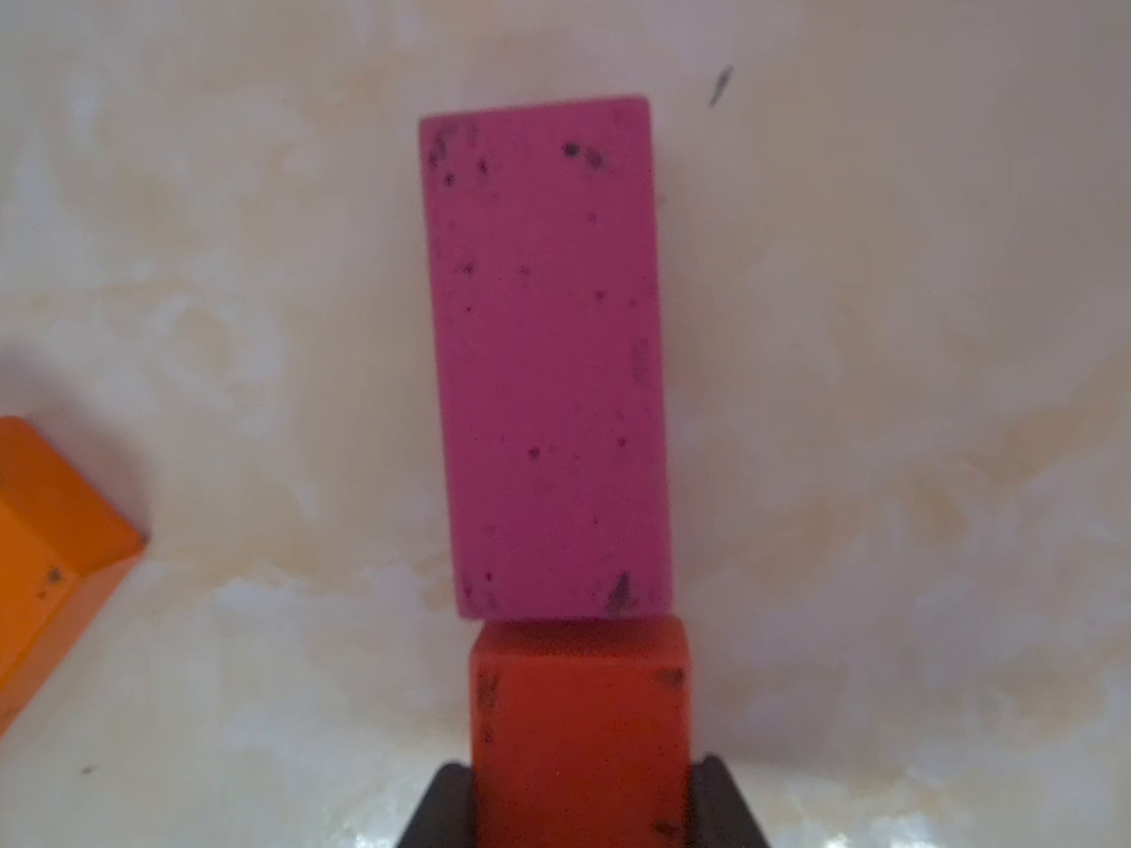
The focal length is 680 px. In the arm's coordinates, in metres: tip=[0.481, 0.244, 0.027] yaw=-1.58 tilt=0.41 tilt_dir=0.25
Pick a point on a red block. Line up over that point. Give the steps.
Red block: pixel (581, 728)
Spot straight below the gripper: (570, 801)
Error right in the image ≈ 0.002 m
Error up in the image ≈ 0.014 m
Image right, in the arm's axes = (cos(yaw), sin(yaw)) = (cos(-1.58), sin(-1.58)) = (-0.009, -1.000)
Image up, in the arm's axes = (-sin(yaw), cos(yaw)) = (1.000, -0.009)
Move = error right * image right + error up * image up = 0.002 * (-0.009, -1.000) + 0.014 * (1.000, -0.009) = (0.014, -0.002) m
Goal = tip + move = (0.481, 0.244) + (0.014, -0.002) = (0.495, 0.242) m
Length of the move = sqrt(0.014^2 + (-0.002)^2) = 0.014 m
Lined up to begin with (within 0.02 m)? 0.014 < 0.02, so yes
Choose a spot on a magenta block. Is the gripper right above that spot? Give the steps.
Magenta block: pixel (547, 349)
Spot straight below the gripper: (570, 801)
Error right in the image ≈ -0.004 m
Error up in the image ≈ 0.059 m
Image right, in the arm's axes = (cos(yaw), sin(yaw)) = (cos(-1.58), sin(-1.58)) = (-0.009, -1.000)
Image up, in the arm's axes = (-sin(yaw), cos(yaw)) = (1.000, -0.009)
Move = error right * image right + error up * image up = -0.004 * (-0.009, -1.000) + 0.059 * (1.000, -0.009) = (0.059, 0.003) m
Goal = tip + move = (0.481, 0.244) + (0.059, 0.003) = (0.540, 0.247) m
Length of the move = sqrt(0.059^2 + 0.003^2) = 0.059 m
Lined up (within 0.02 m)? 0.059 >= 0.02, so no
